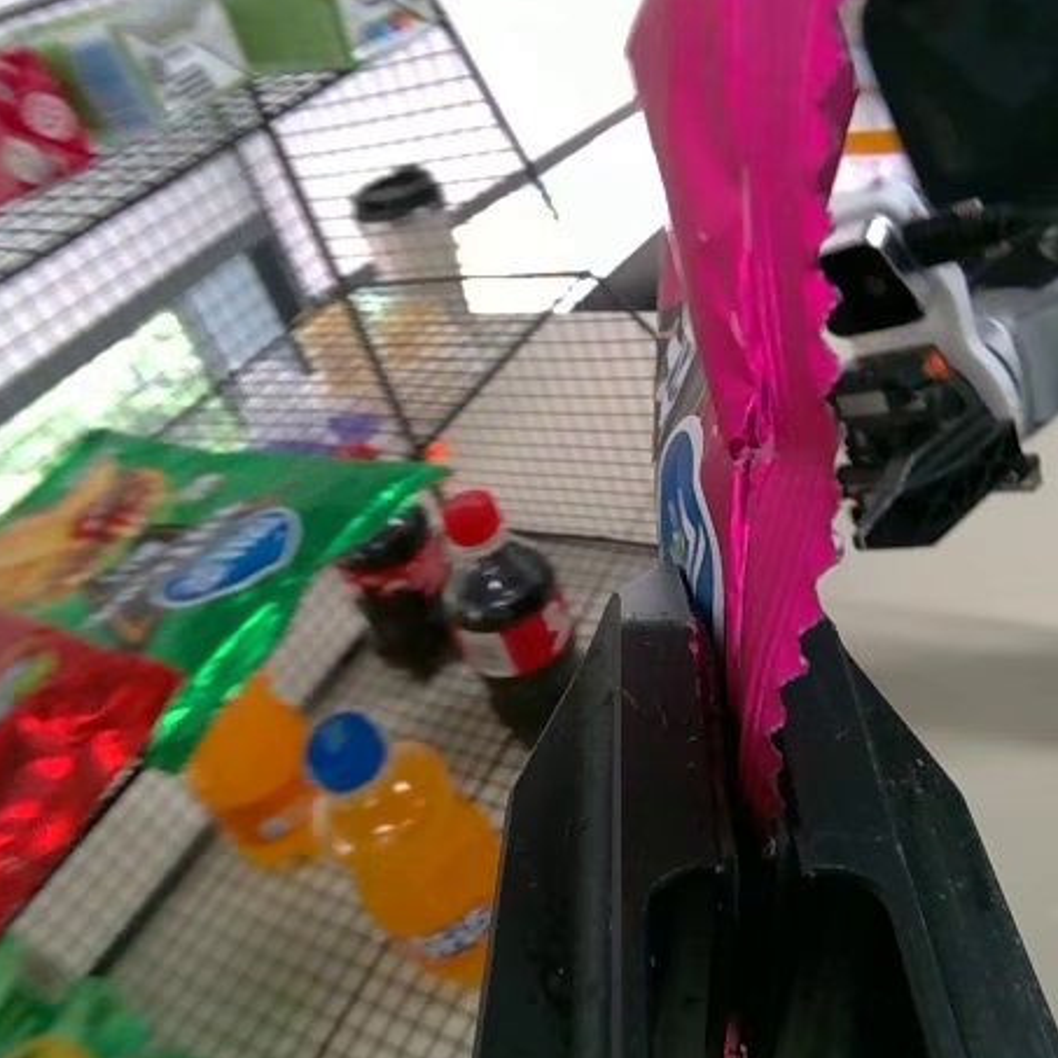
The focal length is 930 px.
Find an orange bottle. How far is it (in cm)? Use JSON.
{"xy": [416, 846], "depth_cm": 35.6}
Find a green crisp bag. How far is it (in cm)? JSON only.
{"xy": [178, 554], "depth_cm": 32.8}
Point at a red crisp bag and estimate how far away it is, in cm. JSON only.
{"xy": [1, 722], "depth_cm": 26.2}
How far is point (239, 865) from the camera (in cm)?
49.1
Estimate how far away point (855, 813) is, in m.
0.062
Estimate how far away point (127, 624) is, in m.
0.298
